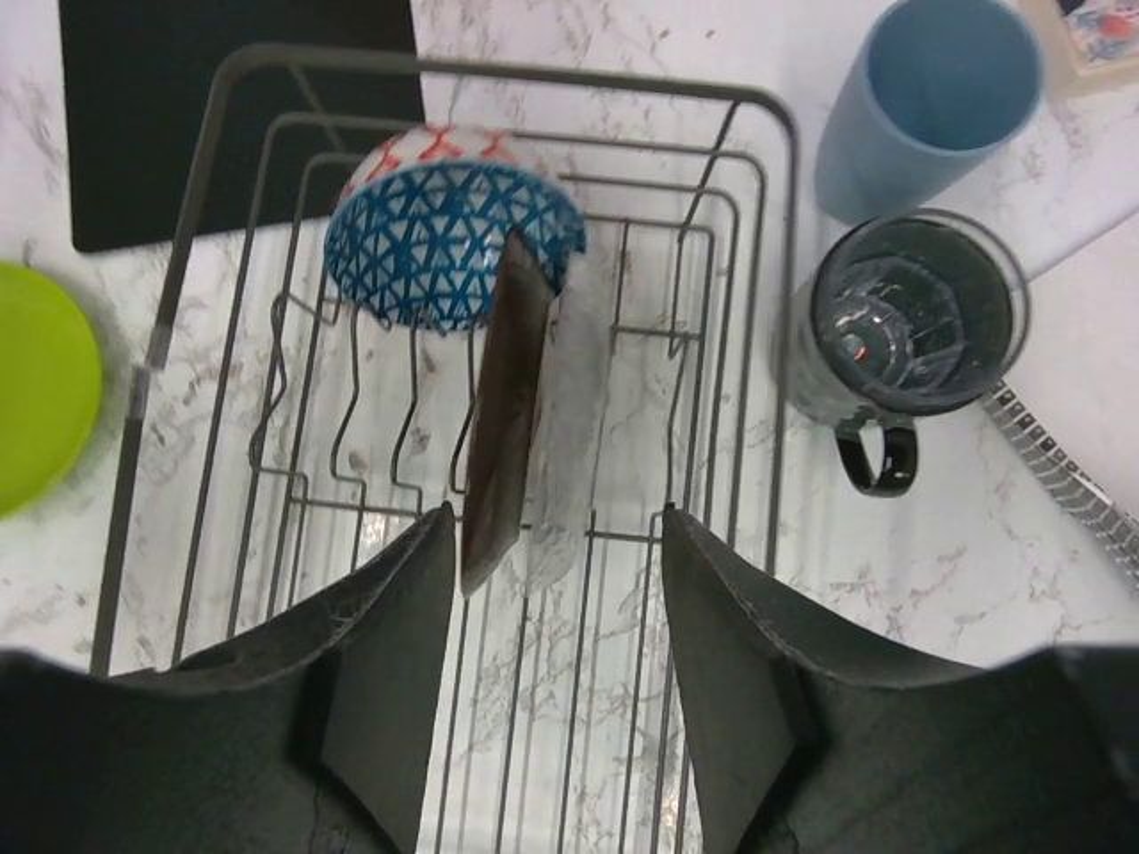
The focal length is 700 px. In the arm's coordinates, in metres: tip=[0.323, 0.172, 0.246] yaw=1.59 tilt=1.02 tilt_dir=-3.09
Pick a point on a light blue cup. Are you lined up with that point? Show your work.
Light blue cup: at (944, 88)
Going straight down, the gripper lands at: (583, 534)
Offset right in the image ≈ 0.178 m
Offset up in the image ≈ 0.210 m
Image right, in the arm's axes = (cos(yaw), sin(yaw)) = (cos(1.59), sin(1.59)) = (-0.019, 1.000)
Image up, in the arm's axes = (-sin(yaw), cos(yaw)) = (-1.000, -0.019)
Move = offset right * image right + offset up * image up = 0.178 * (-0.019, 1.000) + 0.210 * (-1.000, -0.019) = (-0.213, 0.174) m
New position = tip + move = (0.323, 0.172) + (-0.213, 0.174) = (0.110, 0.346) m
Length of the move = sqrt((-0.213)^2 + 0.174^2) = 0.275 m
Lined up (within 0.02 m)? 0.275 >= 0.02, so no
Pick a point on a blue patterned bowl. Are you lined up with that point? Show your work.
Blue patterned bowl: at (413, 244)
Going straight down, the gripper lands at: (583, 534)
Offset right in the image ≈ -0.075 m
Offset up in the image ≈ 0.130 m
Image right, in the arm's axes = (cos(yaw), sin(yaw)) = (cos(1.59), sin(1.59)) = (-0.019, 1.000)
Image up, in the arm's axes = (-sin(yaw), cos(yaw)) = (-1.000, -0.019)
Move = offset right * image right + offset up * image up = -0.075 * (-0.019, 1.000) + 0.130 * (-1.000, -0.019) = (-0.129, -0.077) m
New position = tip + move = (0.323, 0.172) + (-0.129, -0.077) = (0.194, 0.095) m
Length of the move = sqrt((-0.129)^2 + (-0.077)^2) = 0.150 m
Lined up (within 0.02 m)? 0.150 >= 0.02, so no
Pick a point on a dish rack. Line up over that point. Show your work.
Dish rack: at (278, 481)
Going straight down, the gripper lands at: (583, 534)
Offset right in the image ≈ -0.169 m
Offset up in the image ≈ 0.030 m
Image right, in the arm's axes = (cos(yaw), sin(yaw)) = (cos(1.59), sin(1.59)) = (-0.019, 1.000)
Image up, in the arm's axes = (-sin(yaw), cos(yaw)) = (-1.000, -0.019)
Move = offset right * image right + offset up * image up = -0.169 * (-0.019, 1.000) + 0.030 * (-1.000, -0.019) = (-0.027, -0.170) m
New position = tip + move = (0.323, 0.172) + (-0.027, -0.170) = (0.296, 0.002) m
Length of the move = sqrt((-0.027)^2 + (-0.170)^2) = 0.172 m
Lined up before the move (within 0.02 m)? 0.172 >= 0.02, so no
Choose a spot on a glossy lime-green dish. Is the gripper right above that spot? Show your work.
Glossy lime-green dish: at (48, 351)
Going straight down, the gripper lands at: (583, 534)
Offset right in the image ≈ -0.304 m
Offset up in the image ≈ 0.105 m
Image right, in the arm's axes = (cos(yaw), sin(yaw)) = (cos(1.59), sin(1.59)) = (-0.019, 1.000)
Image up, in the arm's axes = (-sin(yaw), cos(yaw)) = (-1.000, -0.019)
Move = offset right * image right + offset up * image up = -0.304 * (-0.019, 1.000) + 0.105 * (-1.000, -0.019) = (-0.099, -0.306) m
New position = tip + move = (0.323, 0.172) + (-0.099, -0.306) = (0.224, -0.134) m
Length of the move = sqrt((-0.099)^2 + (-0.306)^2) = 0.322 m
Lined up (within 0.02 m)? 0.322 >= 0.02, so no
